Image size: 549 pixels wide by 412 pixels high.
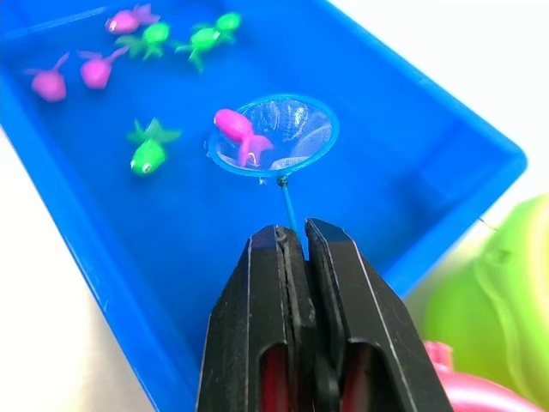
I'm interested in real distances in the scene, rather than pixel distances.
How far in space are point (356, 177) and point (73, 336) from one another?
179mm

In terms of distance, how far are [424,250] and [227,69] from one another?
0.613 feet

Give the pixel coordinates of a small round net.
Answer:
(276, 134)

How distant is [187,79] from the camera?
0.787 feet

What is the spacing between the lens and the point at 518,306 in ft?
0.416

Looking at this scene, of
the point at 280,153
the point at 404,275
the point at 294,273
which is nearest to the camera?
the point at 294,273

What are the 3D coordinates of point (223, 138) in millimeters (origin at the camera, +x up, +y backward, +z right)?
(38, -197, -30)

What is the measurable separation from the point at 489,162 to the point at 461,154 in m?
0.016

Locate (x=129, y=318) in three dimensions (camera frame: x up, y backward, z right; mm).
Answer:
(-37, -107, -47)

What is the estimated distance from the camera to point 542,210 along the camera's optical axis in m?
0.139

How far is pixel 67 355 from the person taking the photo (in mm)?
165

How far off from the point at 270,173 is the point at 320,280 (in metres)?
0.115

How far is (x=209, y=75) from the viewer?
0.244 m

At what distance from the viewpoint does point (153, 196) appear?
19.5 cm

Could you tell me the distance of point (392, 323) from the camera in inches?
2.32

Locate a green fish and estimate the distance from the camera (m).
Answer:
[149,151], 0.194 m

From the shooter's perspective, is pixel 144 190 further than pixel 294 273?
Yes

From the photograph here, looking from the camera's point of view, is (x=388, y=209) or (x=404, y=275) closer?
(x=404, y=275)

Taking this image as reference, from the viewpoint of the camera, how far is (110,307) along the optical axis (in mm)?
107
